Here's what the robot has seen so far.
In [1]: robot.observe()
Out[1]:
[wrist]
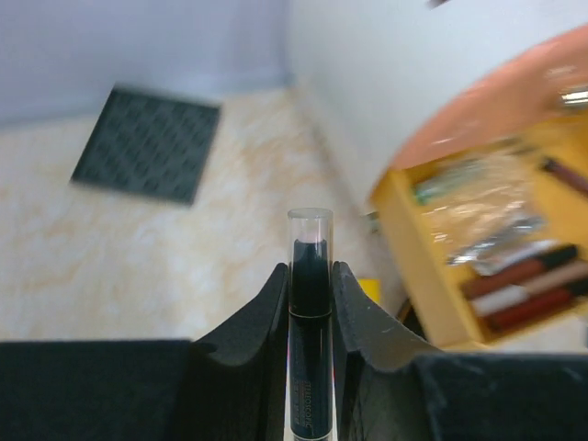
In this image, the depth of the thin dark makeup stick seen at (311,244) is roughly 0.130 meters.
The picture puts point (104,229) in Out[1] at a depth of 0.415 meters.
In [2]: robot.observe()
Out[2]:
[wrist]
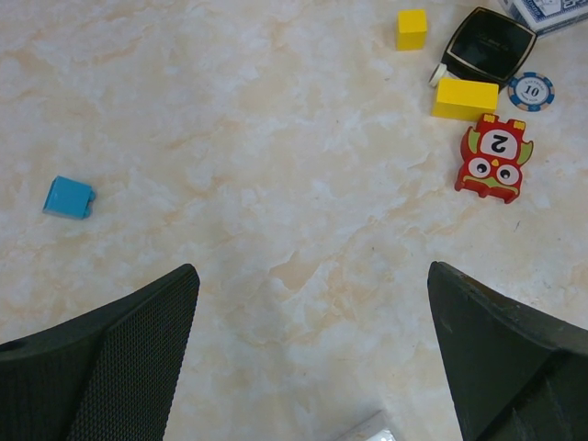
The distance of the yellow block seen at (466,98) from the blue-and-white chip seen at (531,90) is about 0.072 meters.
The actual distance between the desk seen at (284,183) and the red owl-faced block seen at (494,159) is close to 0.180 meters.
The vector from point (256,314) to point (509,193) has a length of 0.231 meters.
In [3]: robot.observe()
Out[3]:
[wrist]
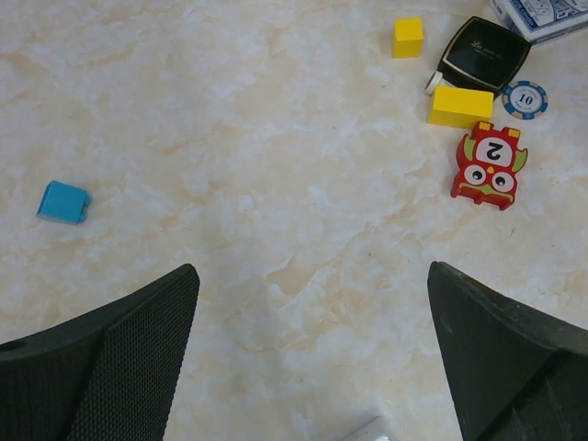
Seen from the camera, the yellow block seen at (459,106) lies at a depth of 0.337 meters.
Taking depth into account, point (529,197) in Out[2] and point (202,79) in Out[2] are 0.325 meters apart.
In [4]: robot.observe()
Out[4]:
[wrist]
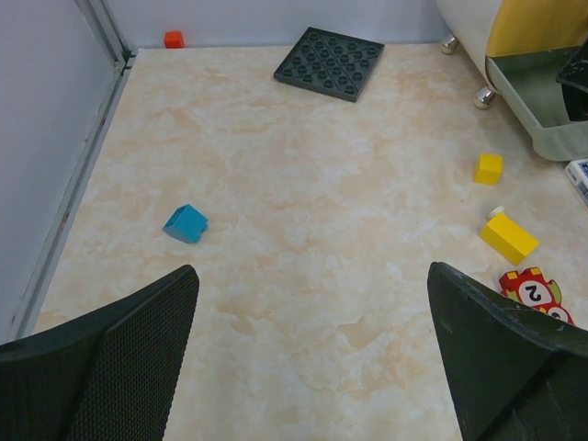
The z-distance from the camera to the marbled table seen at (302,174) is 0.489 meters.
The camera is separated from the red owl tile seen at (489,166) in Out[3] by 0.325 meters.
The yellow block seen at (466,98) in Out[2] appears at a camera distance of 0.332 meters.
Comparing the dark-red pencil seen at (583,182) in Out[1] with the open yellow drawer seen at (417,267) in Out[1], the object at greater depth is the dark-red pencil.
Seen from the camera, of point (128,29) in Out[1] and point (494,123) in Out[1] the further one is point (128,29) in Out[1].
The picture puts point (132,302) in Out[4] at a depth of 0.105 meters.
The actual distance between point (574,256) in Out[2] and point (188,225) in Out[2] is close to 0.328 meters.
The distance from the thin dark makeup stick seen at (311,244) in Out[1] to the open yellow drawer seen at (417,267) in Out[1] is 0.159 meters.
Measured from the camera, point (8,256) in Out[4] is 0.458 meters away.
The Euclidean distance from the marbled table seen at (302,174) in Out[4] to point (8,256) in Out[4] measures 0.348 meters.
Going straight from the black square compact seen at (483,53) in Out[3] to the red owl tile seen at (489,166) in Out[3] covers 0.111 meters.
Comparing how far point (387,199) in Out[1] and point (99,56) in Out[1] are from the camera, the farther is point (99,56) in Out[1].
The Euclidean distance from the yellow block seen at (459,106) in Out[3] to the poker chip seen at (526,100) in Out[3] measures 0.074 meters.
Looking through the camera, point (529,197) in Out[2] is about 0.326 meters away.
